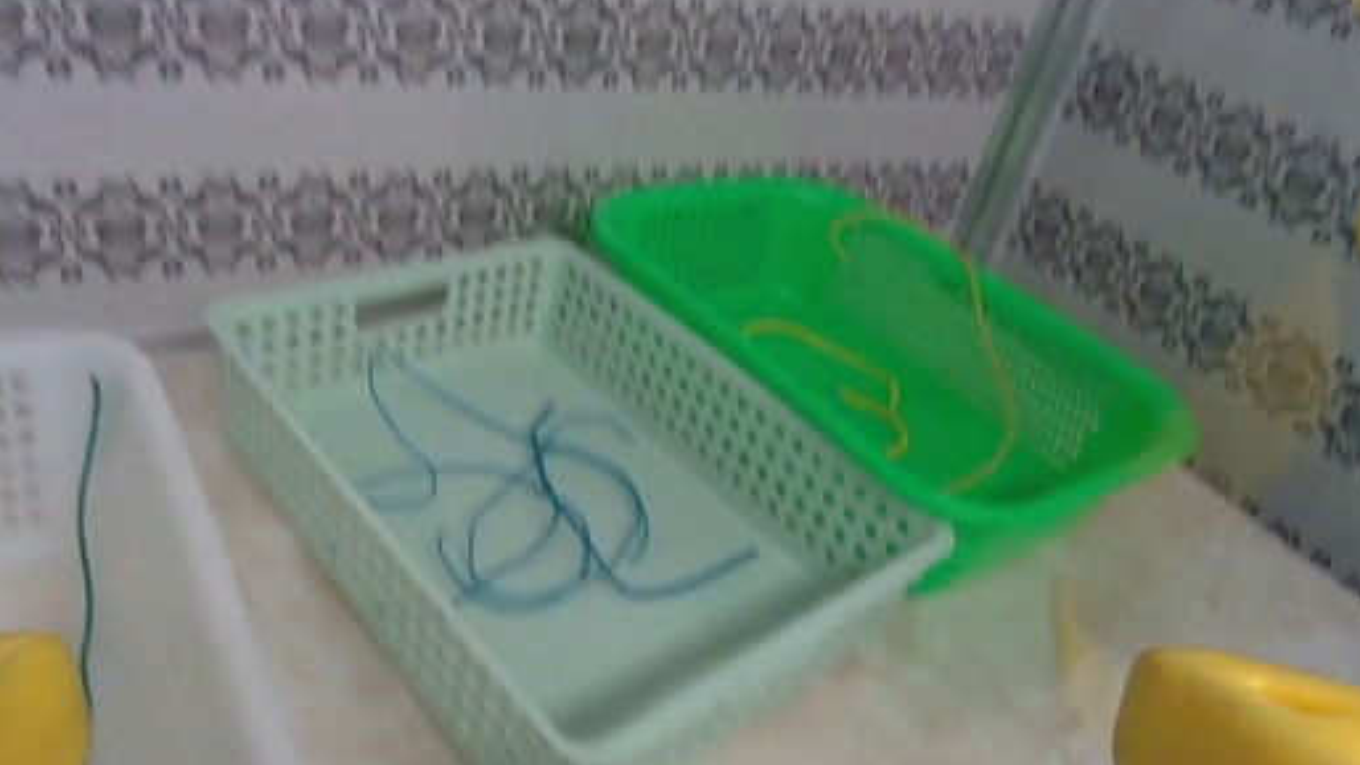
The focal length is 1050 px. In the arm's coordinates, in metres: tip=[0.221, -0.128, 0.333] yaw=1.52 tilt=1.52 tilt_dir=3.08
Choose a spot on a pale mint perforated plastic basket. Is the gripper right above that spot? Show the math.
Pale mint perforated plastic basket: at (578, 702)
Going straight down, the gripper lands: below the picture
Error right in the picture ~ 0.053 m
Error up in the picture ~ 0.273 m
Picture right, in the arm's axes = (cos(yaw), sin(yaw)) = (cos(1.52), sin(1.52)) = (0.051, 0.999)
Picture up, in the arm's axes = (-sin(yaw), cos(yaw)) = (-0.999, 0.051)
Move = error right * picture right + error up * picture up = 0.053 * (0.051, 0.999) + 0.273 * (-0.999, 0.051) = (-0.270, 0.067) m
New position = tip + move = (0.221, -0.128) + (-0.270, 0.067) = (-0.049, -0.061) m
Length of the move = sqrt((-0.270)**2 + 0.067**2) = 0.278 m
Lined up (within 0.02 m)? 0.278 >= 0.02, so no
